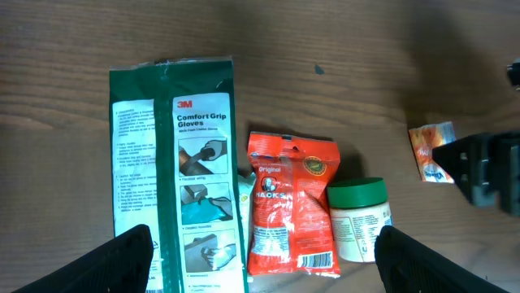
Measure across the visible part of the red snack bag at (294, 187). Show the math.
True size ≈ 15.2 cm
Endpoints: (294, 137), (294, 270)
Apparent size = 270 - 137 = 133 px
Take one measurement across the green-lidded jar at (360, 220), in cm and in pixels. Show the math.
True size ≈ 6.3 cm
Endpoints: (333, 225), (390, 216)
Apparent size = √((390 - 333)² + (225 - 216)²) = 58 px
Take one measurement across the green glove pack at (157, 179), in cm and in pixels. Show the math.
True size ≈ 13.0 cm
Endpoints: (113, 183), (236, 174)
Apparent size = √((236 - 113)² + (183 - 174)²) = 123 px
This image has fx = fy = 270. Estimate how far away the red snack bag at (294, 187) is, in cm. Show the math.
Depth = focal length · true size / apparent size = 270 · 15.2 / 133 = 30.9 cm
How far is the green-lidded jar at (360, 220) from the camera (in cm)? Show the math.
Depth = focal length · true size / apparent size = 270 · 6.3 / 58 = 29.3 cm
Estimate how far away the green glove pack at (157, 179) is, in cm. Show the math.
Depth = focal length · true size / apparent size = 270 · 13.0 / 123 = 28.5 cm
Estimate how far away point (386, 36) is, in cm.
38.0
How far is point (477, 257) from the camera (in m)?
0.381
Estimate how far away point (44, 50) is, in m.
0.285
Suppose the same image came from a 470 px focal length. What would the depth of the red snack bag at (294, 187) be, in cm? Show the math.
Depth = focal length · true size / apparent size = 470 · 15.2 / 133 = 53.7 cm
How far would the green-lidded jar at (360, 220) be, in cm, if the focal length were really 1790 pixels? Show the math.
Depth = focal length · true size / apparent size = 1790 · 6.3 / 58 = 194.4 cm
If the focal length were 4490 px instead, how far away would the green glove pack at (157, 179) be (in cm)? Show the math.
Depth = focal length · true size / apparent size = 4490 · 13.0 / 123 = 474.6 cm
